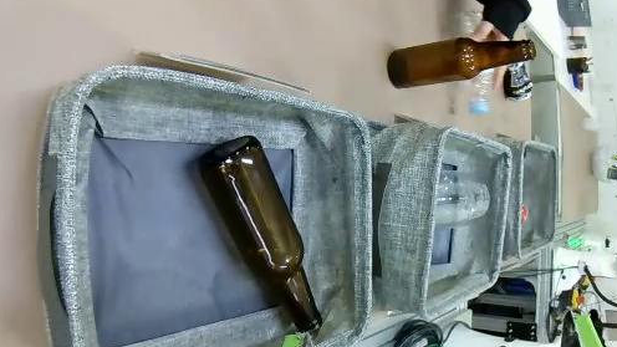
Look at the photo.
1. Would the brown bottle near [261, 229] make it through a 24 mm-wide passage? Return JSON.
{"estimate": false}
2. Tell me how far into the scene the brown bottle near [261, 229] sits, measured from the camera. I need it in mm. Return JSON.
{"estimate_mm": 373}
